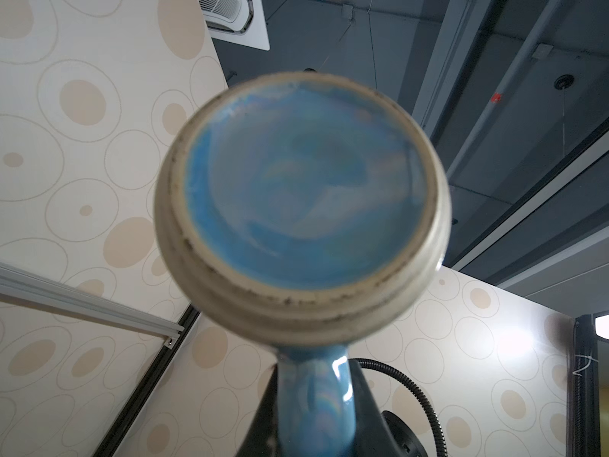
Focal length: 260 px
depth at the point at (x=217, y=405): 68 centimeters
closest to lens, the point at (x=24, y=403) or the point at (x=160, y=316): The point at (x=24, y=403)
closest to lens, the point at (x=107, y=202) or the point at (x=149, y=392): The point at (x=107, y=202)
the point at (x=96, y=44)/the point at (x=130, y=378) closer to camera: The point at (x=96, y=44)
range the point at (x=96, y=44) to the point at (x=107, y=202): 23 centimeters
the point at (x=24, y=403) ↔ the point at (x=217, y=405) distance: 37 centimeters
